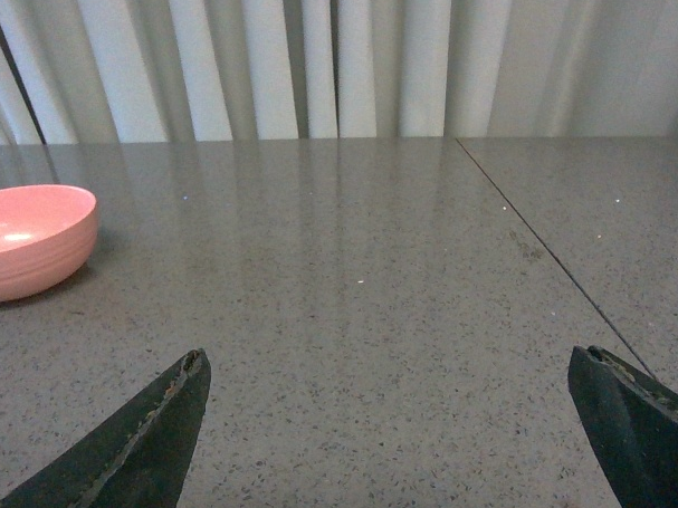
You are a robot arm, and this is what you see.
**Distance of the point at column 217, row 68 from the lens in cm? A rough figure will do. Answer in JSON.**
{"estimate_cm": 65}

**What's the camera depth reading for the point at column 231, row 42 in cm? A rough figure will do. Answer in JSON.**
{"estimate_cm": 64}

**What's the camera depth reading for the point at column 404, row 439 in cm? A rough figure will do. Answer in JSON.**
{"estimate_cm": 22}

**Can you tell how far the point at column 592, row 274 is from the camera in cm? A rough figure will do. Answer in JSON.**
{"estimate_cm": 35}

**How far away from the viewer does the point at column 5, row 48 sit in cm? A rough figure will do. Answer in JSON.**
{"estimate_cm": 64}

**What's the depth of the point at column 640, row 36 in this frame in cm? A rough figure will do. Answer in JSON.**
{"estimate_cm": 65}

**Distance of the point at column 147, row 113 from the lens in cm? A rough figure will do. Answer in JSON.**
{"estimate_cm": 68}

